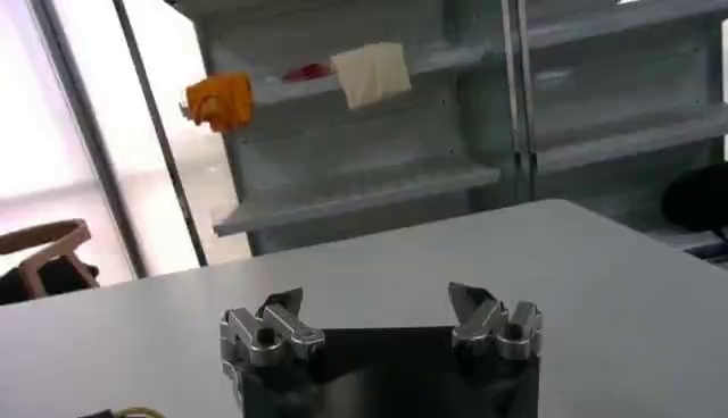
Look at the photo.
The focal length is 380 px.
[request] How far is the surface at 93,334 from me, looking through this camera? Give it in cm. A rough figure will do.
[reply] 47
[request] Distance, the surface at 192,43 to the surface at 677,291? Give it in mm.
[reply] 1776
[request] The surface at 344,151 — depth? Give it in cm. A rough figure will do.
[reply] 149
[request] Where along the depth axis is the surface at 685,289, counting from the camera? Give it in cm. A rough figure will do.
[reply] 33
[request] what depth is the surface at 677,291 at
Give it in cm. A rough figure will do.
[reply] 32
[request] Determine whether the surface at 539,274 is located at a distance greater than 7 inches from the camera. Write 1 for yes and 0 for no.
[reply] 1
